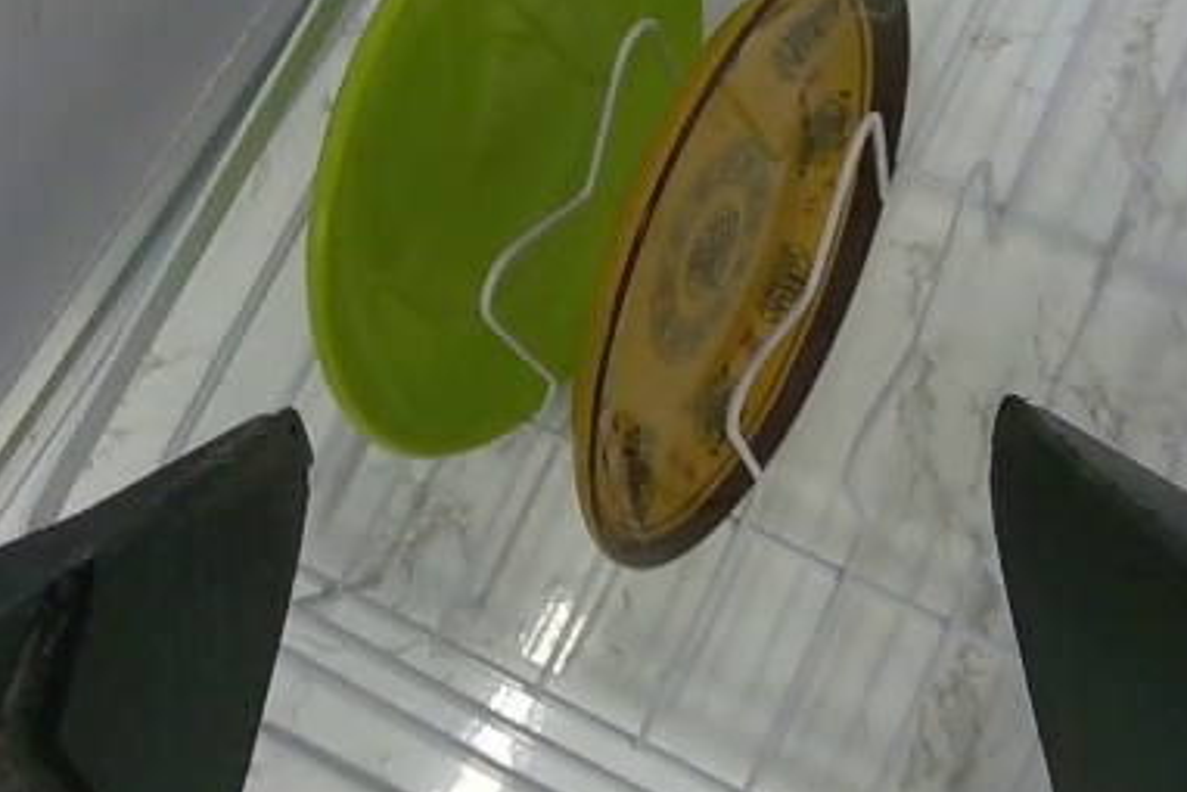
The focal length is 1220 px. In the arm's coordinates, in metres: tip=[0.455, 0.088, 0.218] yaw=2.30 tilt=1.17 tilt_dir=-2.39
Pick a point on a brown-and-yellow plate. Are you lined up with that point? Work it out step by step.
Brown-and-yellow plate: at (734, 265)
Going straight down, the gripper lands at: (687, 548)
Offset right in the picture ≈ 0.013 m
Offset up in the picture ≈ 0.067 m
Picture right, in the arm's axes = (cos(yaw), sin(yaw)) = (cos(2.30), sin(2.30)) = (-0.666, 0.746)
Picture up, in the arm's axes = (-sin(yaw), cos(yaw)) = (-0.746, -0.666)
Move = offset right × picture right + offset up × picture up = 0.013 × (-0.666, 0.746) + 0.067 × (-0.746, -0.666) = (-0.059, -0.035) m
Goal = tip + move = (0.455, 0.088) + (-0.059, -0.035) = (0.396, 0.053) m
Distance to move = √((-0.059)² + (-0.035)²) = 0.069 m
Lined up (within 0.02 m)? 0.069 ≥ 0.02, so no
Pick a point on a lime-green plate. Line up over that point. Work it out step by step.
Lime-green plate: at (480, 141)
Going straight down, the gripper lands at: (687, 548)
Offset right in the picture ≈ -0.043 m
Offset up in the picture ≈ 0.084 m
Picture right, in the arm's axes = (cos(yaw), sin(yaw)) = (cos(2.30), sin(2.30)) = (-0.666, 0.746)
Picture up, in the arm's axes = (-sin(yaw), cos(yaw)) = (-0.746, -0.666)
Move = offset right × picture right + offset up × picture up = -0.043 × (-0.666, 0.746) + 0.084 × (-0.746, -0.666) = (-0.034, -0.088) m
Goal = tip + move = (0.455, 0.088) + (-0.034, -0.088) = (0.421, 0.000) m
Distance to move = √((-0.034)² + (-0.088)²) = 0.094 m
Lined up before moving (within 0.02 m)? 0.094 ≥ 0.02, so no
